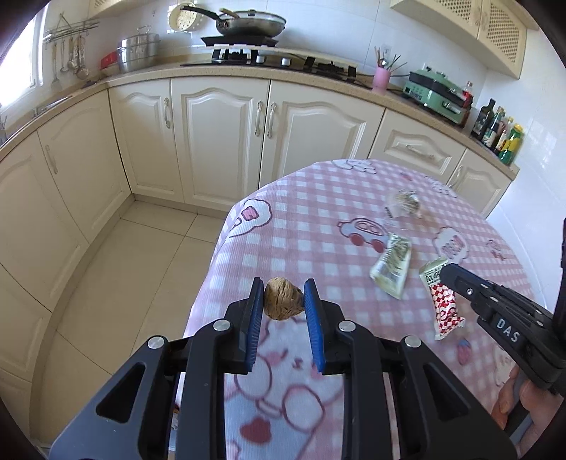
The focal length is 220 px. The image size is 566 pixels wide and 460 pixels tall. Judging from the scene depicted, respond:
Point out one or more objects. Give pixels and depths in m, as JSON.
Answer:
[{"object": "pink checked tablecloth", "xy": [318, 212], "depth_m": 0.239}, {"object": "red-and-white checked wrapper", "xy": [443, 304], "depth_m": 0.154}]

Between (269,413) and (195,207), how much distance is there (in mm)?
1136

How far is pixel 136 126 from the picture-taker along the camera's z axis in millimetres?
770

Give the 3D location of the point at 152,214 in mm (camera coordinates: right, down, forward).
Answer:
(-750, -89, 1099)

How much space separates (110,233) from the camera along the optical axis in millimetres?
952

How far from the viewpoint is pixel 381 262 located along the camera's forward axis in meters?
0.198

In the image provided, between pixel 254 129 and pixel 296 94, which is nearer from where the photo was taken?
pixel 296 94

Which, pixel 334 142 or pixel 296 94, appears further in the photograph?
pixel 334 142

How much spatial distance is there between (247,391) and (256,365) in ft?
0.066

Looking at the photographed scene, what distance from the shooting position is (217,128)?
761 millimetres

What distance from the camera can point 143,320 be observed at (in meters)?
0.711

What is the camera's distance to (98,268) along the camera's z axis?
0.800 meters

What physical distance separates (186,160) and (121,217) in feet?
1.939

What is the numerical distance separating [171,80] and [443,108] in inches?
43.01

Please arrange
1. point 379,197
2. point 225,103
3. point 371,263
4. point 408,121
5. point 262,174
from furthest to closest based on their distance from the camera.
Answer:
point 262,174
point 225,103
point 408,121
point 379,197
point 371,263

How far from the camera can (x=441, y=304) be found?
0.157 m

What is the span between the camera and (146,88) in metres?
0.629

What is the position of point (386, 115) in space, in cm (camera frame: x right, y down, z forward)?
(35.6, -39.7, 61.8)
